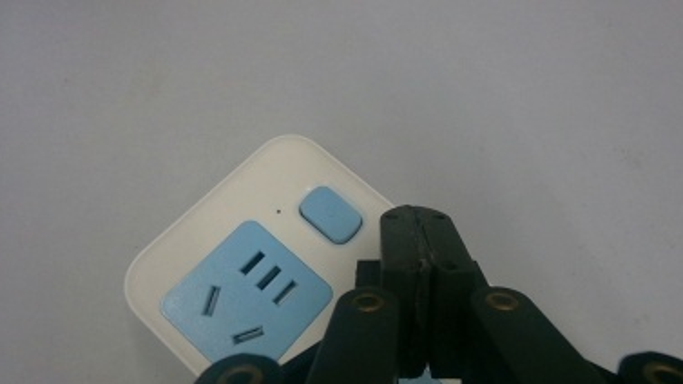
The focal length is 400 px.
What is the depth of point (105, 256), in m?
0.134
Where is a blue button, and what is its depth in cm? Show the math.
Pixel: (330, 214)
Edges: (307, 194), (354, 233)
Span in the image = sqrt((354 - 307)**2 + (233 - 194)**2) = 61 px
Real span ~ 1.8 cm
Distance = focal length * real span / span in the image = 400 * 1.8 / 61 = 11.8 cm
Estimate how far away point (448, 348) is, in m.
0.076
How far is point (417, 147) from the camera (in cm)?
15.9
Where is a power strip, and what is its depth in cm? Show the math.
Pixel: (240, 279)
Edges: (174, 352), (352, 174)
Span in the image = sqrt((352 - 174)**2 + (352 - 174)**2) = 252 px
Real span ~ 6.8 cm
Distance = focal length * real span / span in the image = 400 * 6.8 / 252 = 10.8 cm
